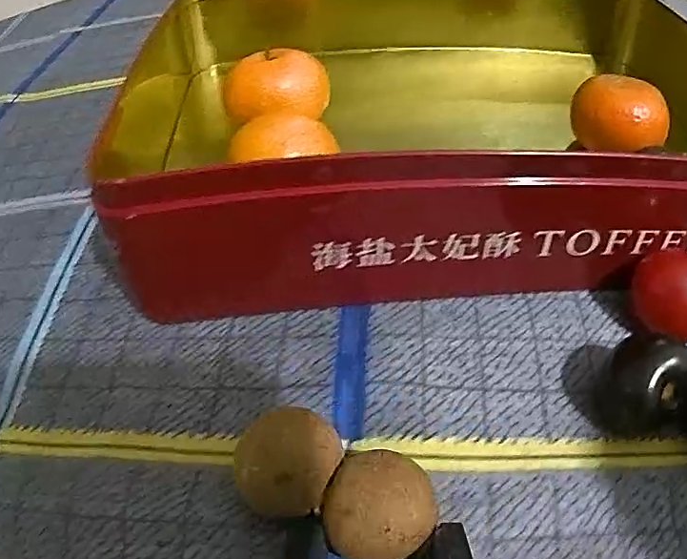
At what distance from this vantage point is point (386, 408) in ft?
0.48

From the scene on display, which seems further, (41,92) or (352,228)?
(41,92)

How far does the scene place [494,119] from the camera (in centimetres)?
24.6

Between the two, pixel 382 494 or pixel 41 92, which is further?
pixel 41 92

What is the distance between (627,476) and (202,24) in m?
0.27

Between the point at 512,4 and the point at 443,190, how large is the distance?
0.19 meters

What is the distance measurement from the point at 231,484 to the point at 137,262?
6.5cm

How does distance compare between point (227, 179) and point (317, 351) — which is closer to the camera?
point (227, 179)

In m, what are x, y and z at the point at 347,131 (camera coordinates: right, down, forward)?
(0.001, -0.063, 0.241)

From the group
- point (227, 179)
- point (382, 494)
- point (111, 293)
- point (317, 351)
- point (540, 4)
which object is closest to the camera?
point (382, 494)

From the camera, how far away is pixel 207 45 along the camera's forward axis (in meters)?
0.28

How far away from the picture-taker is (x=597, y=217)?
15.2 centimetres

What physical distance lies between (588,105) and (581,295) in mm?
87

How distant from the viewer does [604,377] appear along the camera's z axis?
0.14 metres

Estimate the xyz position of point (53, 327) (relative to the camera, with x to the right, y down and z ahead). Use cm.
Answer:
(-9.5, 1.2, 17.6)

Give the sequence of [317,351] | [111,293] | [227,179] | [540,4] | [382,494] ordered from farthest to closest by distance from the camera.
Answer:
[540,4]
[111,293]
[317,351]
[227,179]
[382,494]

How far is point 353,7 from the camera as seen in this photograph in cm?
27.7

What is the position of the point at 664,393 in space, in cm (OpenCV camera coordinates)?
(8.0, 2.6, 12.8)

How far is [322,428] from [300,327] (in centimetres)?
4.9

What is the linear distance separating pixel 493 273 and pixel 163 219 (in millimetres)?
93

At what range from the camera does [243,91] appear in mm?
219

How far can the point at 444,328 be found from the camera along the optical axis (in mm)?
165

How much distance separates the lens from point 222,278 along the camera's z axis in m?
0.16
